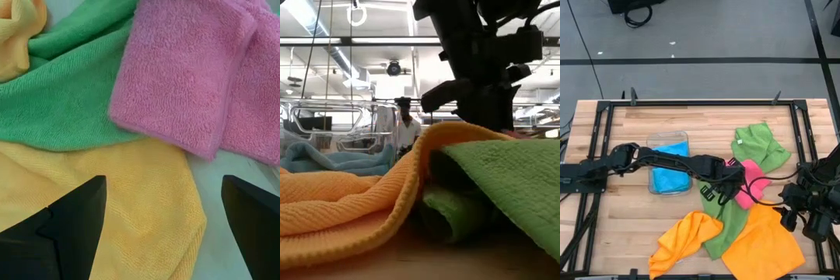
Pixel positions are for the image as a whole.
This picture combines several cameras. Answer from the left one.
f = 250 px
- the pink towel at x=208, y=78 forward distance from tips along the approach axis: 15.6 cm.
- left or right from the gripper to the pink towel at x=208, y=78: Right.
